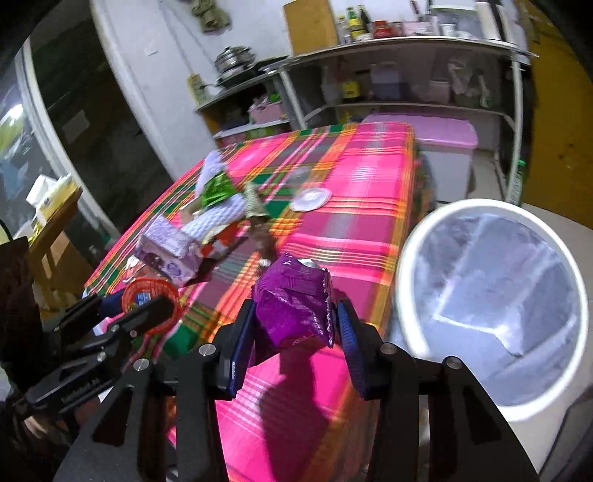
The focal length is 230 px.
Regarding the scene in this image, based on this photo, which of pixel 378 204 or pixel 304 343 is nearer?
pixel 304 343

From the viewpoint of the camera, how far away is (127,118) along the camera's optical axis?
2.130 metres

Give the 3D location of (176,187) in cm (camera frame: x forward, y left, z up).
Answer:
(53.7, 31.5, 16.6)

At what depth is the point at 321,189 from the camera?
27.6cm

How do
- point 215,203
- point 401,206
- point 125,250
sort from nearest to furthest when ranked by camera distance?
point 401,206
point 215,203
point 125,250

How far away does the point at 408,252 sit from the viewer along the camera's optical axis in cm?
20.1

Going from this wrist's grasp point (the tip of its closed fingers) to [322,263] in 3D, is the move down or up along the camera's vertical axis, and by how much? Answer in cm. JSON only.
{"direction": "up", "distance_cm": 2.4}

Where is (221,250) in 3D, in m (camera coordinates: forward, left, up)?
(0.242, 0.081, -0.001)

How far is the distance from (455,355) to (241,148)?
65.5 cm

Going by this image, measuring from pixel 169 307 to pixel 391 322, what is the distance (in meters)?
0.178

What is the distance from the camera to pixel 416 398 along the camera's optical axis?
48 mm

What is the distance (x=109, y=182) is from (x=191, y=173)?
2.885 m

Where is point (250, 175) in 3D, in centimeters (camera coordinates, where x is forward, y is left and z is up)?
(39.7, 8.1, 13.4)

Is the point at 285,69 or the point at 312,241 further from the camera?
the point at 285,69

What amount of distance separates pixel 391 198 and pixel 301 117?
98.1 centimetres

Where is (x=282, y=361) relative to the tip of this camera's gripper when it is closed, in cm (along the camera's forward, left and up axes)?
(1.8, 1.0, -4.2)

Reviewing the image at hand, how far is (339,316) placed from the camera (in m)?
0.106

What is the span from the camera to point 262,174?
1.253 ft

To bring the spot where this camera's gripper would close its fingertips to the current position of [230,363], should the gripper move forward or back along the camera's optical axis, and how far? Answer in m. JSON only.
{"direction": "back", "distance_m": 0.060}

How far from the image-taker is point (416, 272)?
0.200 metres

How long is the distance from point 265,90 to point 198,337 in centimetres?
129.3

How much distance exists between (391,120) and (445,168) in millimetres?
357

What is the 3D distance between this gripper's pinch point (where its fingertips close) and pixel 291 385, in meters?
0.054

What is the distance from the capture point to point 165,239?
19.8 centimetres

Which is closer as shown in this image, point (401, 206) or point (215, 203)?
point (401, 206)

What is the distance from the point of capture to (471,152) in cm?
60.4

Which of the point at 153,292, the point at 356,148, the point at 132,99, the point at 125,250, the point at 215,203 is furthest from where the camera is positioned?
the point at 132,99
